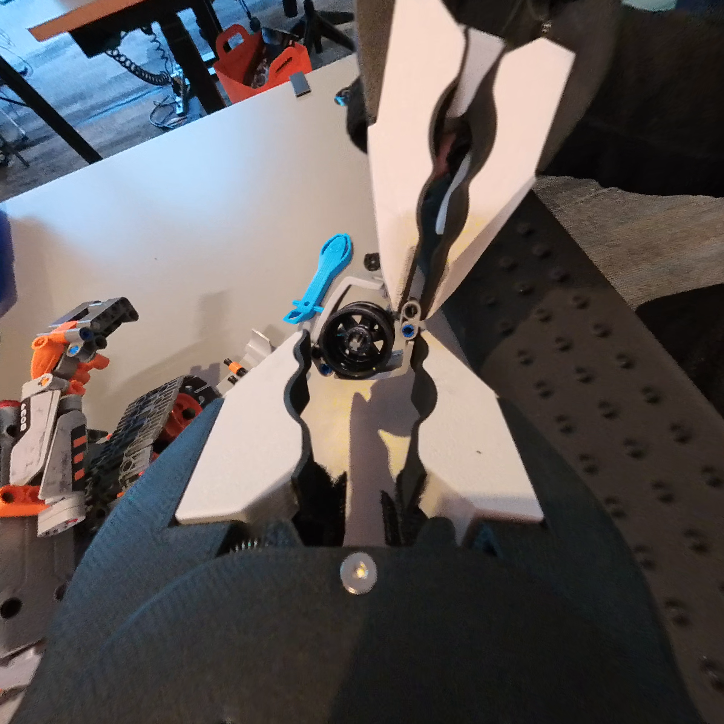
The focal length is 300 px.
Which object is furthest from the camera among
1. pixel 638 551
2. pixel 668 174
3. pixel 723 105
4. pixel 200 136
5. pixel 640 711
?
pixel 200 136

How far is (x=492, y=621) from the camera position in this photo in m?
0.044

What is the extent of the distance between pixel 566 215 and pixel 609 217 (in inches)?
5.53

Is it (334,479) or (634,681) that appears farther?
(334,479)

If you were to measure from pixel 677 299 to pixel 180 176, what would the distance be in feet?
1.703

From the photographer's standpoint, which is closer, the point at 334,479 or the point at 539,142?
the point at 539,142

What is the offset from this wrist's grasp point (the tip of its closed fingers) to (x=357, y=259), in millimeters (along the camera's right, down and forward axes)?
(-4, -71, 106)

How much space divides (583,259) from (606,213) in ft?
4.149

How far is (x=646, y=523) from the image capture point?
0.475ft

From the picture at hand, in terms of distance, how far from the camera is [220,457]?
0.239 ft

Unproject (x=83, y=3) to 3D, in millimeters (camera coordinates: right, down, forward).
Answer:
(-818, -1051, 891)

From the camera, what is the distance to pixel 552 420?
16.9 cm

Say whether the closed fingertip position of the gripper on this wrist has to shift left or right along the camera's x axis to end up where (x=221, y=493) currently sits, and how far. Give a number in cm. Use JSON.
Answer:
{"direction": "left", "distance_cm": 3.0}

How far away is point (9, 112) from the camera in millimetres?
2244

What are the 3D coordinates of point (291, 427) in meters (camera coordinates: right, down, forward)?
(-0.019, 0.017, 0.081)

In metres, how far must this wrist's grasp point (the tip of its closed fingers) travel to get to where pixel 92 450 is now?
0.155

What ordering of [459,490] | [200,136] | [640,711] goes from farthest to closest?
[200,136]
[459,490]
[640,711]

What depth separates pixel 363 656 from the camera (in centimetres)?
4.1

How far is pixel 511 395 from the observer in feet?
0.591

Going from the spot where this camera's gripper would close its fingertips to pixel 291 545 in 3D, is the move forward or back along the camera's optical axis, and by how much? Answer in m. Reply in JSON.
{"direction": "back", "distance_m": 0.096}

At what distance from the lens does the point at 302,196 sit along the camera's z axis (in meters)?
0.297

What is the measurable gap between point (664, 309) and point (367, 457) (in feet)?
1.004

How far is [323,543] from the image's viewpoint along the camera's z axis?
0.183 m

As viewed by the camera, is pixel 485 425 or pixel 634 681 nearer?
pixel 634 681

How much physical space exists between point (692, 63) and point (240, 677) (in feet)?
1.029

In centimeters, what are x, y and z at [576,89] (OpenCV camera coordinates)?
(7.5, -9.5, 10.6)

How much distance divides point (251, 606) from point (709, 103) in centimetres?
31.1
